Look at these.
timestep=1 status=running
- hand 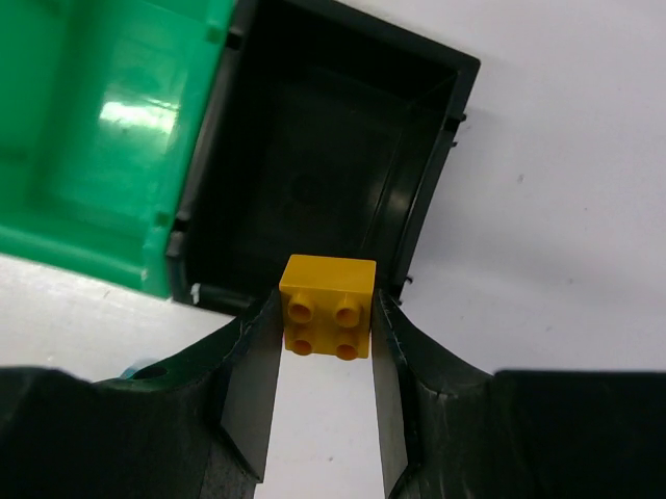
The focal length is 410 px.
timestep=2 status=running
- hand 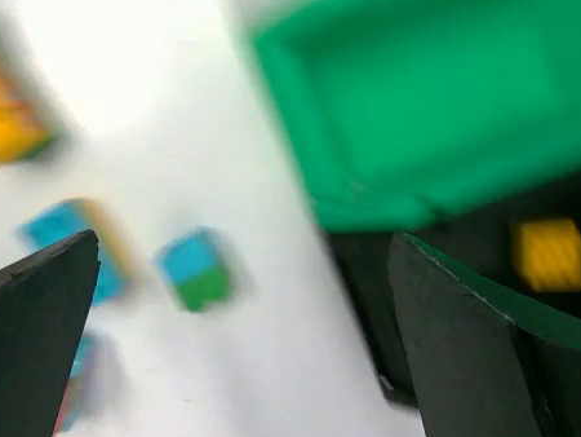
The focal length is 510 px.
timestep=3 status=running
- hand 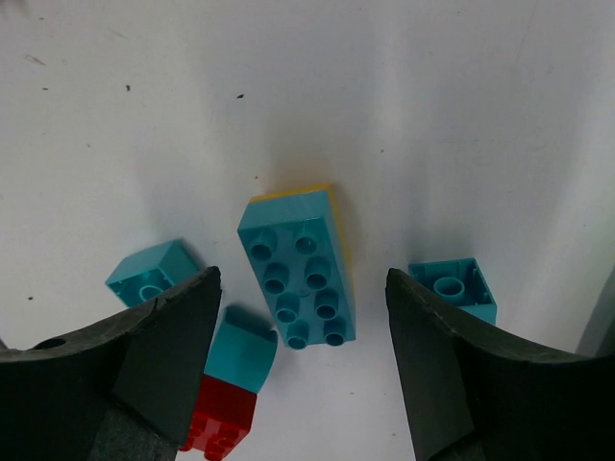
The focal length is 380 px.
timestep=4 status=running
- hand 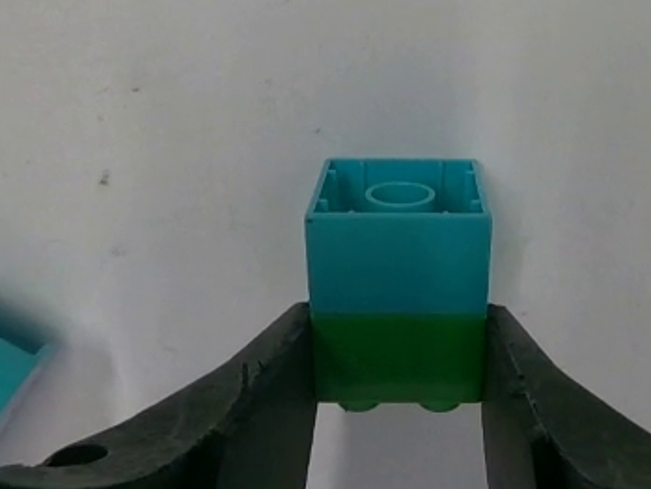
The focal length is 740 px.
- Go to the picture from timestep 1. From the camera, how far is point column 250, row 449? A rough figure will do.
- 0.09 m
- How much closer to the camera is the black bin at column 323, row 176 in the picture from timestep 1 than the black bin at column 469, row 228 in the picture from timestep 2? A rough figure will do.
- 0.05 m
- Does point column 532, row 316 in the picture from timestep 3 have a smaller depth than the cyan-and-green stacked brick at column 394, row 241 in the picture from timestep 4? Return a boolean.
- False
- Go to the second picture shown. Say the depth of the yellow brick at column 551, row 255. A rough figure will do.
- 0.32 m
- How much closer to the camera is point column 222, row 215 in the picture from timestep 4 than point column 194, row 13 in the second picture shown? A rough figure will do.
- 0.14 m
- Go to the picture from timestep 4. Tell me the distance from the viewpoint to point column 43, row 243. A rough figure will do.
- 0.17 m
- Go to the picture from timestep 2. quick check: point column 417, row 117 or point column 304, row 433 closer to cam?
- Point column 417, row 117
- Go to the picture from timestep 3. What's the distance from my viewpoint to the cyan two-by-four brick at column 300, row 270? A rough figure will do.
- 0.14 m
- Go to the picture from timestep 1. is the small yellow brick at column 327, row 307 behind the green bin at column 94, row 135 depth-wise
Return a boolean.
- False
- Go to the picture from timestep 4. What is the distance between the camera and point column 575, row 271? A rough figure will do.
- 0.16 m
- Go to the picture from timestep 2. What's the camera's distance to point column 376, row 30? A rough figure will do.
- 0.30 m
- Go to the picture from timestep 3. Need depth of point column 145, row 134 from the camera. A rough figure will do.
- 0.15 m
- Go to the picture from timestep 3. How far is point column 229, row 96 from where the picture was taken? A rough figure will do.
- 0.14 m
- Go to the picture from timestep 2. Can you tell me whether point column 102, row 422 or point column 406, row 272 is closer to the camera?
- Point column 406, row 272
